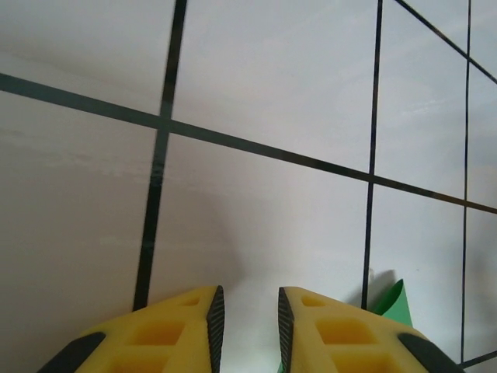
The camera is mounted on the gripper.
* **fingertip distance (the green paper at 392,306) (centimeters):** 8
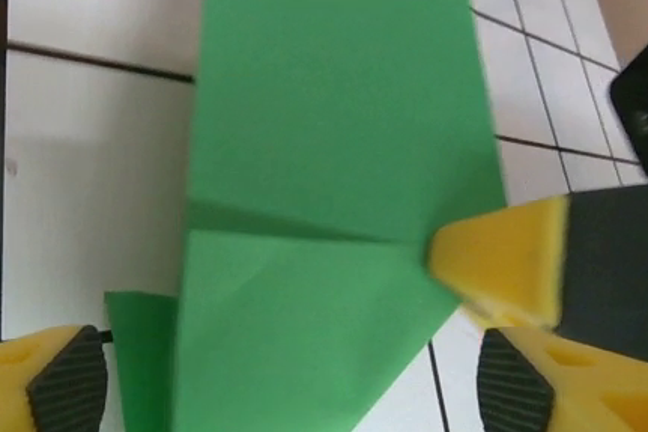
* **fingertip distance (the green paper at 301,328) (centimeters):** 7
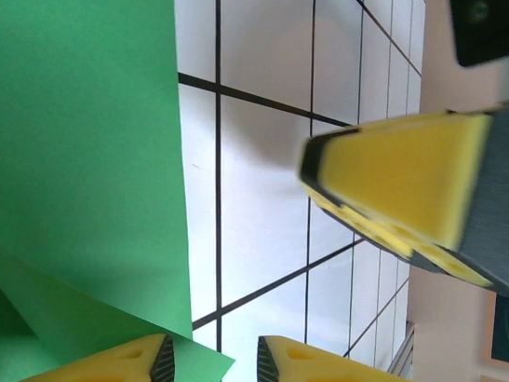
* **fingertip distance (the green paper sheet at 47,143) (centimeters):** 7
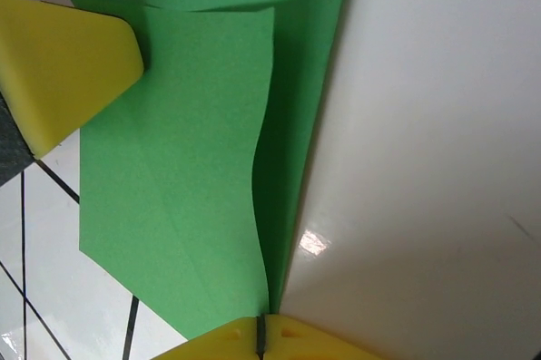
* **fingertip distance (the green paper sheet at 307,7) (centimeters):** 8
